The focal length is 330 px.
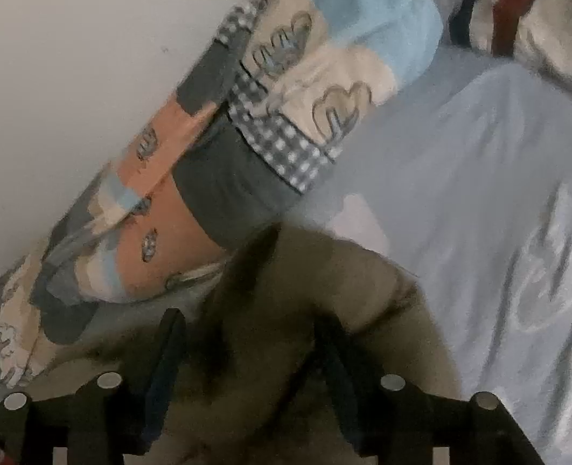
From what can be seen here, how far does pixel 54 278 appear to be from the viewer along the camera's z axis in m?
0.478

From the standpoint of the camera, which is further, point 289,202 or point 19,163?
point 19,163

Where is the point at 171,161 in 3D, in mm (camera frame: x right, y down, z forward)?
(-172, -108, 472)

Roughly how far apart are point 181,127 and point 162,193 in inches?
4.27

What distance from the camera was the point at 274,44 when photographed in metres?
0.408

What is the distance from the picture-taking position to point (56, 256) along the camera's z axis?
0.484 m

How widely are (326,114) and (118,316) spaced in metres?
0.461

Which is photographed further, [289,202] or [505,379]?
[289,202]

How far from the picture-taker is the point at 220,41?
1.484 feet

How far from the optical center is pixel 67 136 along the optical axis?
0.729m

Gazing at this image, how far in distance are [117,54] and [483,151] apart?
0.789 meters

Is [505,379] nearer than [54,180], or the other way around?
[505,379]

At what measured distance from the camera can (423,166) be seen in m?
0.341

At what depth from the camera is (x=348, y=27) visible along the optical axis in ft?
1.098

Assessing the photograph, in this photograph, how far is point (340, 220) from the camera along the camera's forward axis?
0.371 meters

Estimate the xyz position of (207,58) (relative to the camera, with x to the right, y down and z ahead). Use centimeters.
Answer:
(-12.2, -28.4, 47.6)

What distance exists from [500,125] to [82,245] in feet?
2.051
